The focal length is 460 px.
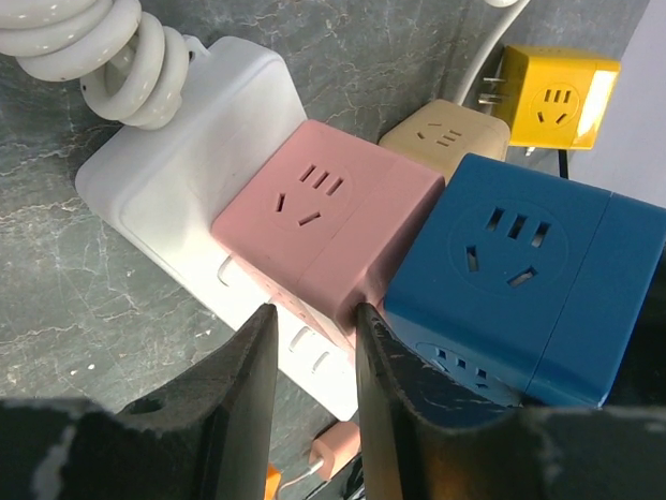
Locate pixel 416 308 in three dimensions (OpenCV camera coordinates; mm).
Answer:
(23, 16, 130)

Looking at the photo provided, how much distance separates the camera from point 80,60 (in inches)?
4.31

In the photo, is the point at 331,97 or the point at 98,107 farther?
the point at 331,97

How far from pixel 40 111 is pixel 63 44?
3.5cm

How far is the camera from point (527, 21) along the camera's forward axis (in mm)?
356

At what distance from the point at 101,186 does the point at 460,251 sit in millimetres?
111

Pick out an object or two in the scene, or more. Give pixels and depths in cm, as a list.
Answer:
- blue cube (527,271): 12.9 cm
- tan cube (441,137): 26.1 cm
- yellow cube (559,97): 30.7 cm
- strip (178,164): 14.1 cm

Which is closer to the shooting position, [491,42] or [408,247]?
[408,247]

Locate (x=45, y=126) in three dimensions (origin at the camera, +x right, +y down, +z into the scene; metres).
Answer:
(-0.086, -0.037, 0.135)

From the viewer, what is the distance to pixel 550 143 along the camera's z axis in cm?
32.5

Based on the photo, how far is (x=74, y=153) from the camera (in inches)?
5.72

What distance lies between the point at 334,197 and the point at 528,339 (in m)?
0.073

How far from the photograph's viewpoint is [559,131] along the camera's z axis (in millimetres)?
320

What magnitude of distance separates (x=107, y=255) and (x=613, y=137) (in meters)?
0.734

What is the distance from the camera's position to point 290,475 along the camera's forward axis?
424 mm

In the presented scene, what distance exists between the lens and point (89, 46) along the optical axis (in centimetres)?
10.9

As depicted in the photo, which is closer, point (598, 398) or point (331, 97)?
point (598, 398)

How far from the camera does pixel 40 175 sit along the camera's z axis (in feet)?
0.460
